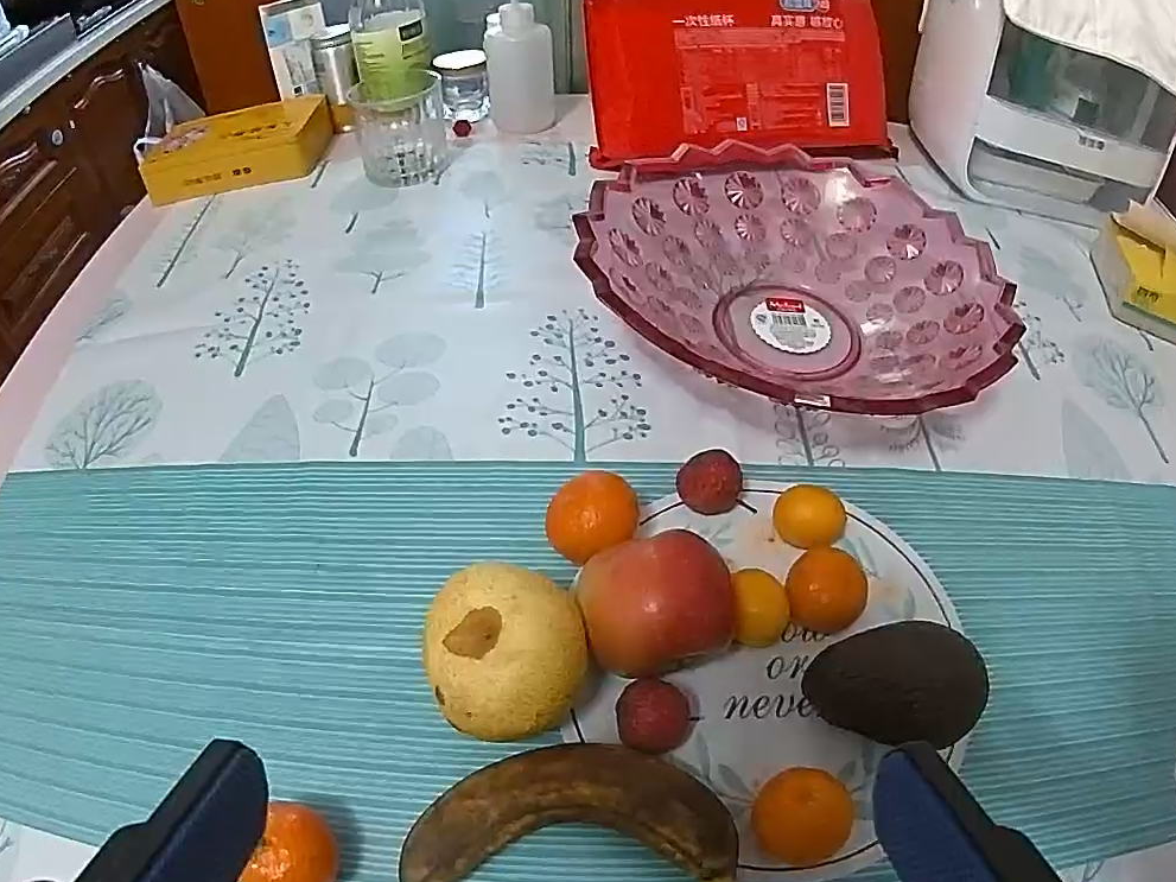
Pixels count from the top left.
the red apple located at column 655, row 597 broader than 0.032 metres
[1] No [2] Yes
[2] Yes
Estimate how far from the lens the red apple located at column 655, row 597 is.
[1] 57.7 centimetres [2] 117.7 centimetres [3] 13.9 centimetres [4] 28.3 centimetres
[4] 28.3 centimetres
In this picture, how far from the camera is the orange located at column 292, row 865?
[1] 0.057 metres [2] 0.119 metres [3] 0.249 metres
[3] 0.249 metres
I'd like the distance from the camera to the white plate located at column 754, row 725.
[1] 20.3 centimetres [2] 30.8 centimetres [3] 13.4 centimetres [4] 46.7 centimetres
[2] 30.8 centimetres
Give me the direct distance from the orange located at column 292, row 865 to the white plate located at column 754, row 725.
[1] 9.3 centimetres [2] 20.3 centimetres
[2] 20.3 centimetres
